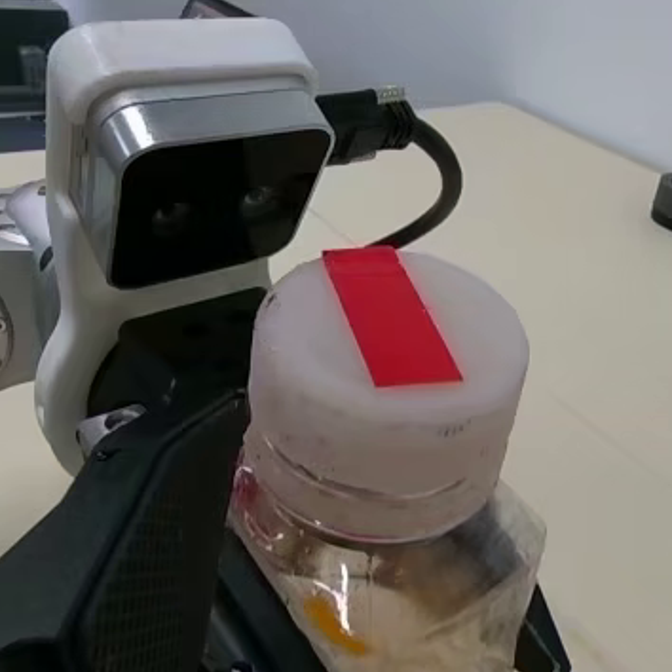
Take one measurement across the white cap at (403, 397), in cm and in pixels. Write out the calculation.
True size ≈ 3.9 cm
Endpoints: (251, 382), (516, 409)
Size in pixels = √((516 - 251)² + (409 - 382)²) = 266 px
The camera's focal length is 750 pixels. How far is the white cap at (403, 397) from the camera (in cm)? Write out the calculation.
Distance from the camera = focal length · true size / size in pixels = 750 · 3.9 / 266 = 11.0 cm
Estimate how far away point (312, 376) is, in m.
0.101
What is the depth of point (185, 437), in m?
0.080
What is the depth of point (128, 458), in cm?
7.4
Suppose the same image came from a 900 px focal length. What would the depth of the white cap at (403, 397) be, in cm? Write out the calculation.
Distance from the camera = focal length · true size / size in pixels = 900 · 3.9 / 266 = 13.2 cm
